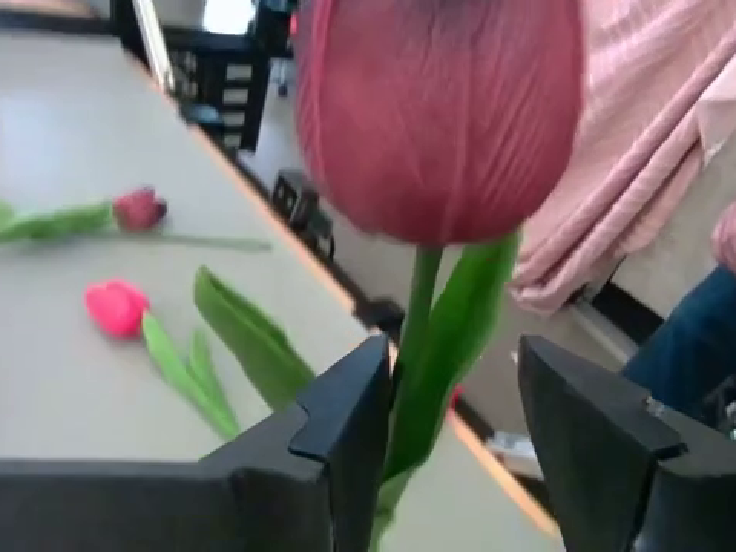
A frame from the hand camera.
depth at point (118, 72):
67.6 cm
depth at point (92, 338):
37.3 cm
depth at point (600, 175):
178.3 cm
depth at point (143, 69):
70.5 cm
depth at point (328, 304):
47.1 cm
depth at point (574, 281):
191.1 cm
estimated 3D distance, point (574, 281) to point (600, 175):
41.9 cm
